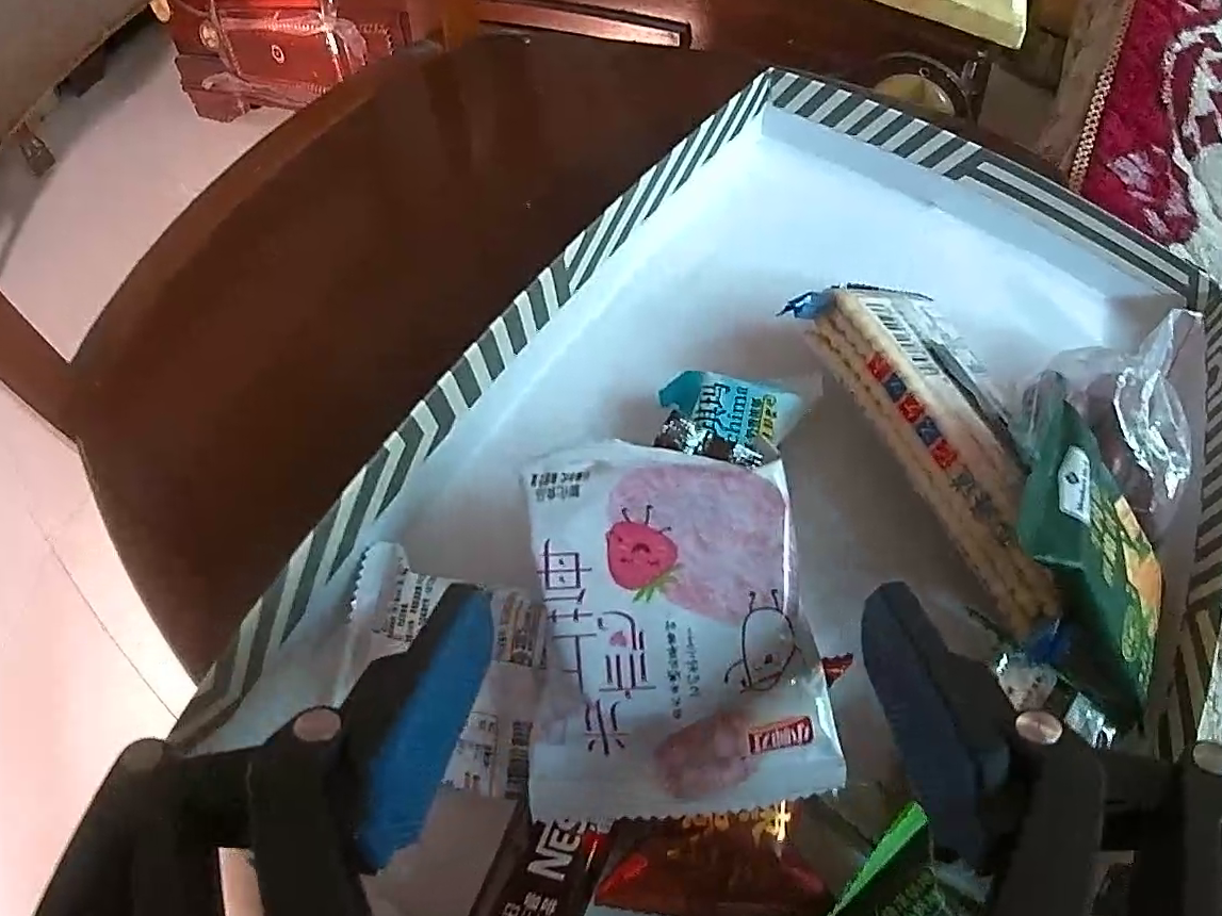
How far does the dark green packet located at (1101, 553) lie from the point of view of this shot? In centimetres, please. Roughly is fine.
13 cm
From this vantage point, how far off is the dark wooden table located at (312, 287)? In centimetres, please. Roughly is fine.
23 cm
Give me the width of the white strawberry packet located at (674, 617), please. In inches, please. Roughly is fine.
2 in
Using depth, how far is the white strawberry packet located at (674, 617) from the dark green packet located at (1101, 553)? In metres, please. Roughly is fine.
0.10 m
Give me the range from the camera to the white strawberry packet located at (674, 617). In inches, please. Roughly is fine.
5 in
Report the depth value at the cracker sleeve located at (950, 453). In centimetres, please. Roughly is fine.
15 cm
